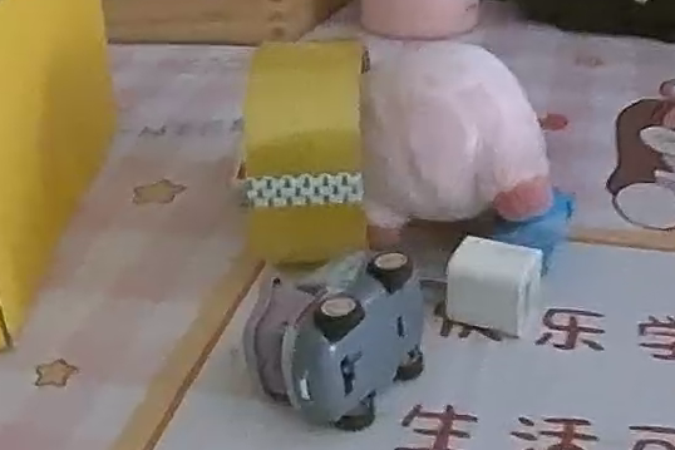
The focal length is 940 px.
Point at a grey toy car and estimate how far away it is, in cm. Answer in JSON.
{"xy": [340, 347], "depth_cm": 28.1}
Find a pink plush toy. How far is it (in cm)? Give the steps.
Location: (447, 141)
Opposite edges: (437, 40), (462, 226)
Span in pixels = √((462 − 437)² + (226 − 40)²) = 188 px
Physical span ≈ 7.1 cm
Depth = focal length × physical span / span in pixels = 940 × 7.1 / 188 = 35.5 cm
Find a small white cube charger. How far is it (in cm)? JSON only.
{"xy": [493, 285], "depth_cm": 32.5}
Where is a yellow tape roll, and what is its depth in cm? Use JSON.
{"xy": [302, 166], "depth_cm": 32.9}
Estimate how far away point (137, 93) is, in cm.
55.2
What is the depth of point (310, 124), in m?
0.327
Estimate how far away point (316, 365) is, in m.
0.280
